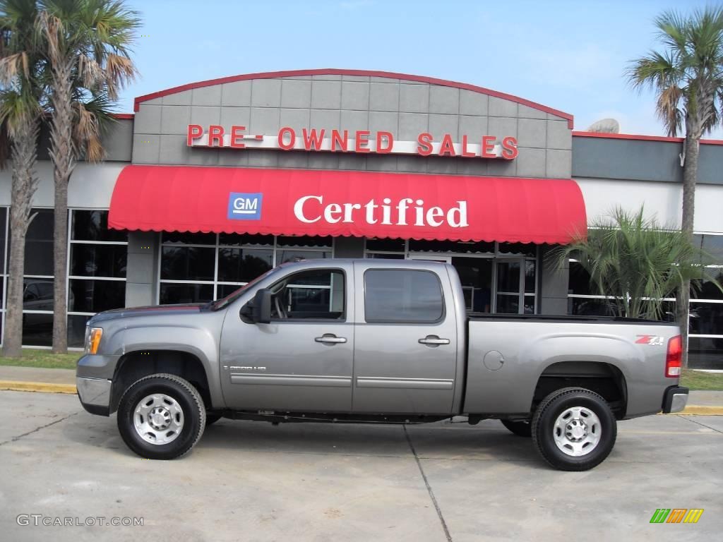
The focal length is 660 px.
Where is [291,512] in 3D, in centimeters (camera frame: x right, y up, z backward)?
(-55, -187, -511)

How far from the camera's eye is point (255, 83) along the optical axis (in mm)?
14398

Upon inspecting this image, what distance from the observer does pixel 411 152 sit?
1423 centimetres

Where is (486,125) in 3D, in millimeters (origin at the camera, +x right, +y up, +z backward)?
(2735, 3184, -14445)

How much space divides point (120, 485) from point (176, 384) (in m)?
1.10

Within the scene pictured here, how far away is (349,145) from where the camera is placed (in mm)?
14234

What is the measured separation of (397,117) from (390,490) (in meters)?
10.2

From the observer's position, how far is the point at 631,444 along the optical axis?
7.84 metres

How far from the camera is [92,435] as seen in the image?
7379 mm

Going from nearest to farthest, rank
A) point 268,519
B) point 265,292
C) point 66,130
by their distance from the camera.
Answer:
point 268,519, point 265,292, point 66,130

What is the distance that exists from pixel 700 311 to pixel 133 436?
43.5 ft

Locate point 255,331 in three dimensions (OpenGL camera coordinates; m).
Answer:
(-1.02, -0.58, -6.36)

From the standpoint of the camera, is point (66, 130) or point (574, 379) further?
point (66, 130)

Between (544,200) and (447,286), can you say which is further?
(544,200)

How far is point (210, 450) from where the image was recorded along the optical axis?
6.84m

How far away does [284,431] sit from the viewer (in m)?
7.91

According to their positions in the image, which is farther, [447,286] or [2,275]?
[2,275]

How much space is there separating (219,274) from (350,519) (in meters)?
10.4

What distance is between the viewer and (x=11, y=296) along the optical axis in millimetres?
12977

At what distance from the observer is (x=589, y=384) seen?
6762mm

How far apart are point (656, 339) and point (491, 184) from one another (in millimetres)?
7858

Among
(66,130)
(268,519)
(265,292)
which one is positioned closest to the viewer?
(268,519)

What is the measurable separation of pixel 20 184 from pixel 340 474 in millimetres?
10135
